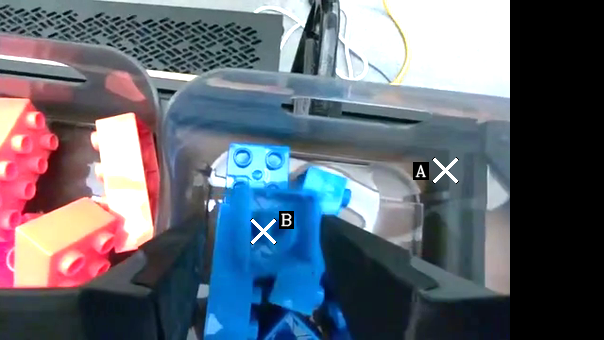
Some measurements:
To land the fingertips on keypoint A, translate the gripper 9.6 cm to the right, 0.1 cm up and 5.1 cm forward.
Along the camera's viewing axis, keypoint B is 12.6 cm out.
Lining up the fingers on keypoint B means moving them 0.0 cm to the left and 1.2 cm down.
